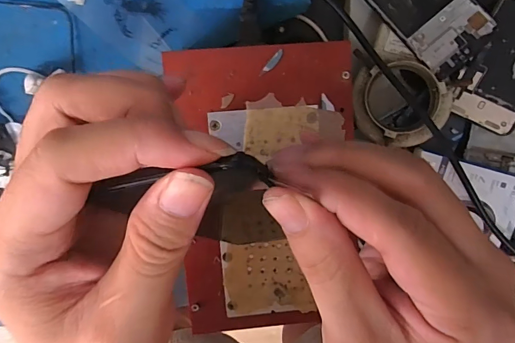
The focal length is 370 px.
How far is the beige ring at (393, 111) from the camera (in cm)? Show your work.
Endpoints: (352, 101), (452, 101)
Actual size ≈ 9.5 cm
Size in the image = 452 - 352 = 100 px
Depth = focal length · actual size / size in the image = 370 · 9.5 / 100 = 35.1 cm
